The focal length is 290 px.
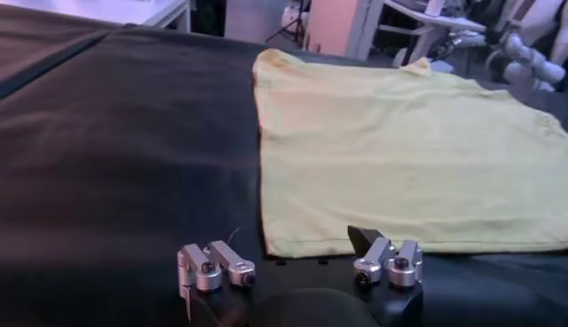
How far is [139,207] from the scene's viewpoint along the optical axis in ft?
0.82

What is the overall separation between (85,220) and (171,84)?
0.26 m

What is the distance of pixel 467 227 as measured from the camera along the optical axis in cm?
29.3

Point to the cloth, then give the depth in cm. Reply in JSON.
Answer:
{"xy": [399, 151], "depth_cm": 38.5}

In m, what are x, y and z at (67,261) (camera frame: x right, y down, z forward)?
(-0.151, 0.067, 0.201)

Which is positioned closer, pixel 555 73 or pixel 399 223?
pixel 399 223

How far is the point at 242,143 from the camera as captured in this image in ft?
1.14

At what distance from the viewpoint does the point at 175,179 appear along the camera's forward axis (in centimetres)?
28.2

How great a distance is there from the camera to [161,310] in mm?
190

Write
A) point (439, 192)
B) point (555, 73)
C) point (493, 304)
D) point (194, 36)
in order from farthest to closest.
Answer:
1. point (555, 73)
2. point (194, 36)
3. point (439, 192)
4. point (493, 304)

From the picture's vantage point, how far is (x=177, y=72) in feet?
1.53

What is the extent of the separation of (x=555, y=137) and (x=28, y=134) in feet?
2.50

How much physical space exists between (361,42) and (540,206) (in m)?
1.07

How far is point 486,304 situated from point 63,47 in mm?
649

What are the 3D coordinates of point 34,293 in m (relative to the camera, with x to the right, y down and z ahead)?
(-0.158, 0.081, 0.183)

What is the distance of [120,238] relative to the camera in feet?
0.73

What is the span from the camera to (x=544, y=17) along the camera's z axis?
1630 mm

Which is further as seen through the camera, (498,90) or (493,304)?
(498,90)
